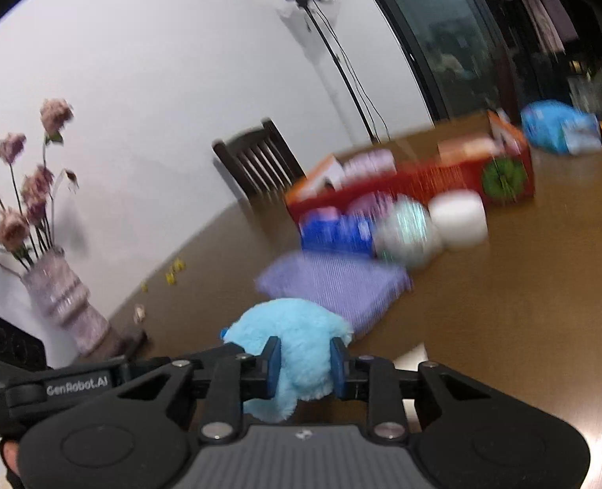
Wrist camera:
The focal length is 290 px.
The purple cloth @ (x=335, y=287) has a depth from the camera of 10.1 inches.
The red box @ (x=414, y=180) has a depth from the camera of 12.1 inches.
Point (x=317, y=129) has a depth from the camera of 64.4 inches.
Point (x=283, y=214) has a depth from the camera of 24.4 inches.
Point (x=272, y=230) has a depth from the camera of 21.9 inches.
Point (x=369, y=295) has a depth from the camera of 9.4 inches.
